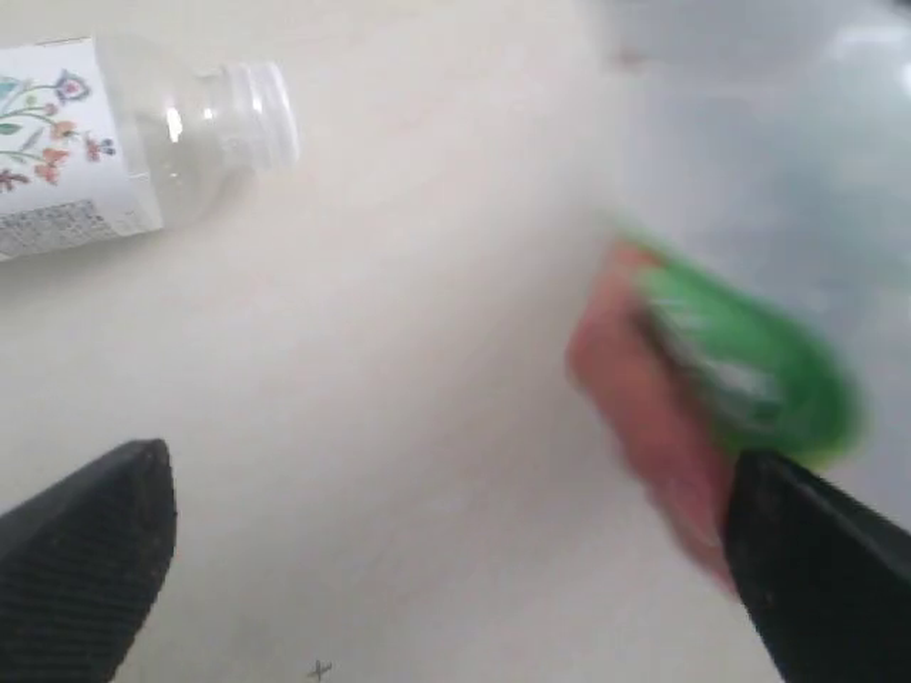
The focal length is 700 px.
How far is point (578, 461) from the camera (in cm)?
30.8
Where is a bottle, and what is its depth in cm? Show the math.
Location: (121, 143)
Edges: (129, 37), (153, 229)
Apparent span = √((153 − 129)² + (229 − 37)²) = 193 px
Actual span ≈ 6.3 cm
Distance from the camera = focal length × actual span / apparent span = 700 × 6.3 / 193 = 22.8 cm
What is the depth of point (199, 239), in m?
0.283
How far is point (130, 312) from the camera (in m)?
0.275
